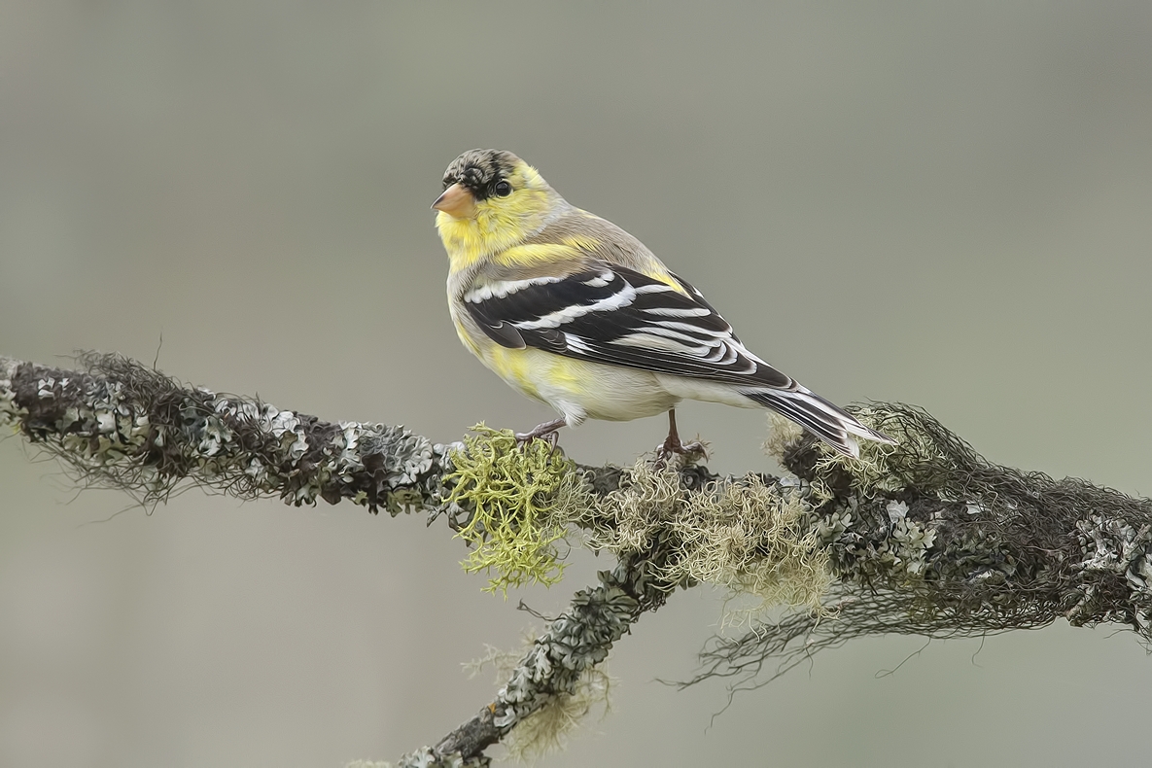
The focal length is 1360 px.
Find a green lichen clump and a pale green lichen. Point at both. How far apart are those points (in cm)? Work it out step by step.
Green lichen clump: at (514, 506), depth ~ 28.0 cm
Pale green lichen: at (719, 536), depth ~ 26.9 cm
Difference across the image ~ 4.1 cm
Depth difference = 28.0 - 26.9 = 1.1 cm
Straight-line distance = sqrt(difference across the image**2 + depth difference**2) = sqrt(4.1**2 + 1.1**2) = 4.2 cm
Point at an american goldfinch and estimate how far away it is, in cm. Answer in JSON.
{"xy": [595, 312], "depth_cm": 31.2}
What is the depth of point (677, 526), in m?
0.274
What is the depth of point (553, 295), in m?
0.320
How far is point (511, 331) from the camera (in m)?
0.319
